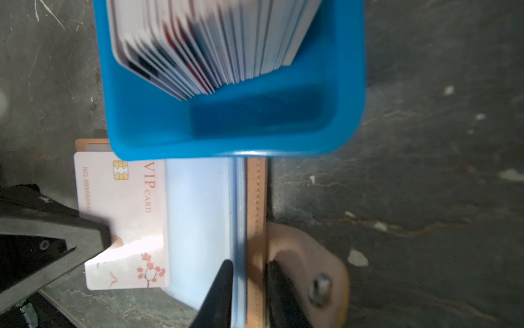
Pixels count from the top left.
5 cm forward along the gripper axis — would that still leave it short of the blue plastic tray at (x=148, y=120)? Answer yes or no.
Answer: no
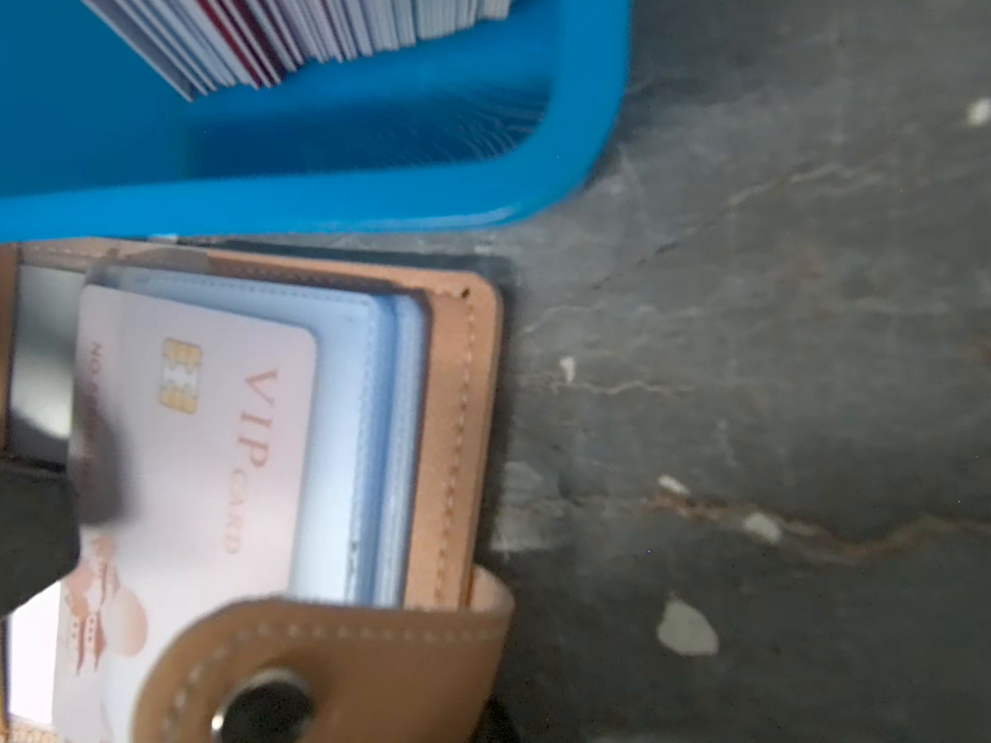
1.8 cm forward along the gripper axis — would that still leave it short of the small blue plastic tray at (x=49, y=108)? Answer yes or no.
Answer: yes
